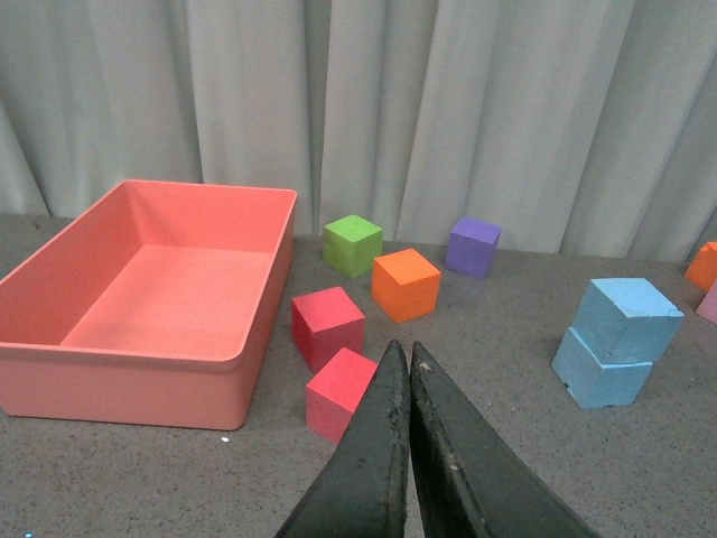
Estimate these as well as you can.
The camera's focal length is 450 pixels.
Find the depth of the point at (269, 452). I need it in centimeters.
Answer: 39.3 cm
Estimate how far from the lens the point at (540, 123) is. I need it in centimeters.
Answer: 61.7 cm
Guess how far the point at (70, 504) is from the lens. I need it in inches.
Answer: 13.5 in
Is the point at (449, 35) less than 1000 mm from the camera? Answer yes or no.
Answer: Yes
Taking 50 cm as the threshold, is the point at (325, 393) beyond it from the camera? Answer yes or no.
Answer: No
